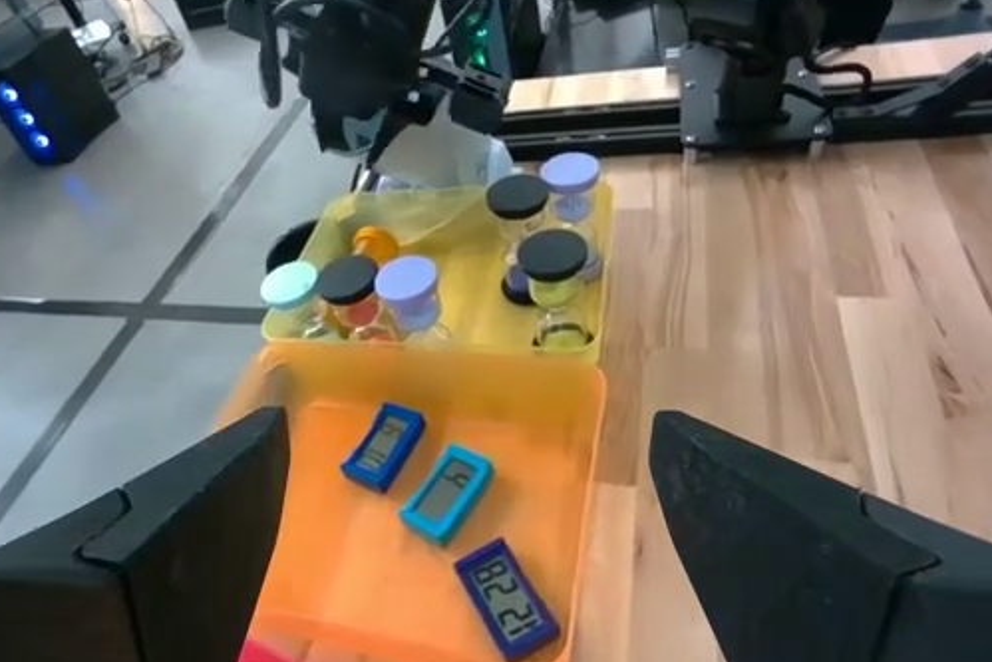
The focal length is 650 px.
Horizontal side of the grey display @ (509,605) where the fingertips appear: left
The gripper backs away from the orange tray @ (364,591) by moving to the right.
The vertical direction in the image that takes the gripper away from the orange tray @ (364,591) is up.
